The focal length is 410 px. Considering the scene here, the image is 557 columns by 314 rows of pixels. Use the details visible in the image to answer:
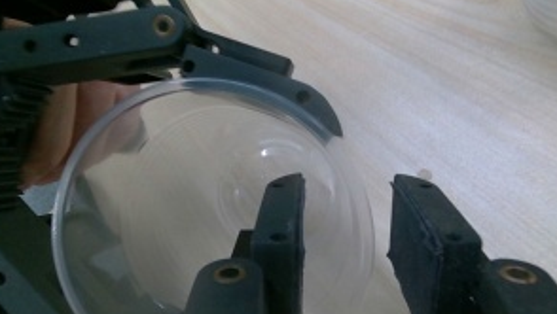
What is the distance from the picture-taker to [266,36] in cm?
26.9

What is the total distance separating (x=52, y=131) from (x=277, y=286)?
0.326 ft

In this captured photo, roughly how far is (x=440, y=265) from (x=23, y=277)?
0.098 metres

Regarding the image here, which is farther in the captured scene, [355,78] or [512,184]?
[355,78]

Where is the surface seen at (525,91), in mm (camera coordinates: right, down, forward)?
(104, -27, 166)

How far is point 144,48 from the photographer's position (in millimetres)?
99

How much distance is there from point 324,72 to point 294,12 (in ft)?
0.193

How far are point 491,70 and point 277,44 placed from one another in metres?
0.130

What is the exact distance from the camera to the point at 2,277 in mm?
107

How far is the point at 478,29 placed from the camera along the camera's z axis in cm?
19.1

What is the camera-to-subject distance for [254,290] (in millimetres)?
62

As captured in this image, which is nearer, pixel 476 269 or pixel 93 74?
pixel 476 269

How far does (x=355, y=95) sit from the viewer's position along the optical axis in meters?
0.212

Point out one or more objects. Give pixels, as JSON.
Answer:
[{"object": "cup", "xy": [196, 203]}]

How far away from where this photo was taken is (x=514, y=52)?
176 mm

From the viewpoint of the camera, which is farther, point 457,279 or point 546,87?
point 546,87

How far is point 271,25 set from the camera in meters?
0.271

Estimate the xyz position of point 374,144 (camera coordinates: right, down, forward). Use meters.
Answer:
(0.046, -0.006, 0.194)
